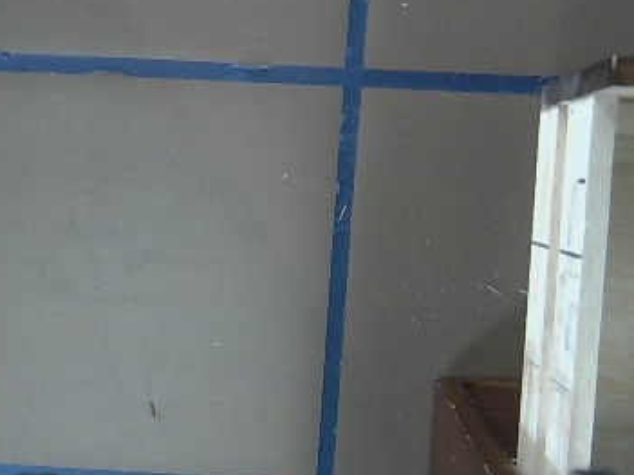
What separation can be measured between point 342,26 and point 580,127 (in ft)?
0.60

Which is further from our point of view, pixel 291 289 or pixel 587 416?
pixel 291 289

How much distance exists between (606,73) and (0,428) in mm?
377

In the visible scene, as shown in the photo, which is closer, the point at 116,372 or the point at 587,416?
the point at 587,416

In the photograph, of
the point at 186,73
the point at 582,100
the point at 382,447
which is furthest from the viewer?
the point at 382,447

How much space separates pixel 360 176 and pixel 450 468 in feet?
0.53

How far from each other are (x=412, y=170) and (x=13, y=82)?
222mm

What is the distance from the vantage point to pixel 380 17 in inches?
17.90

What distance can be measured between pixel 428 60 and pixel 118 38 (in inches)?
6.54

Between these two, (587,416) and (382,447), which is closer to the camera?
(587,416)

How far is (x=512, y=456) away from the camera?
1.225 ft

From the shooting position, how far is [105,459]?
1.580 feet

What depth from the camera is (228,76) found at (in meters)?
0.46

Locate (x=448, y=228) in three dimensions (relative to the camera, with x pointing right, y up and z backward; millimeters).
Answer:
(72, 5, -470)

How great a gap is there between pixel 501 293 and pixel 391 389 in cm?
8.1

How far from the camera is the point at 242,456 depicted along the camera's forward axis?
48.3 centimetres

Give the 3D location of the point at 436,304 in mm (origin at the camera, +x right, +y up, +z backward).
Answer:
(66, -37, -475)

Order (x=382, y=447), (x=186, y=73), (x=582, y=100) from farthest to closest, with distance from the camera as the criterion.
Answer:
(x=382, y=447) → (x=186, y=73) → (x=582, y=100)

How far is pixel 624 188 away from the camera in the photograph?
348 mm

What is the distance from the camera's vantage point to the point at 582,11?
0.46 metres

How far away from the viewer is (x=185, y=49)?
1.487 ft

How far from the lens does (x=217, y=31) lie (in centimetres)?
45.3

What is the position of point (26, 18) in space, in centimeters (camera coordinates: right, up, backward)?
(-15.6, 11.7, -44.8)
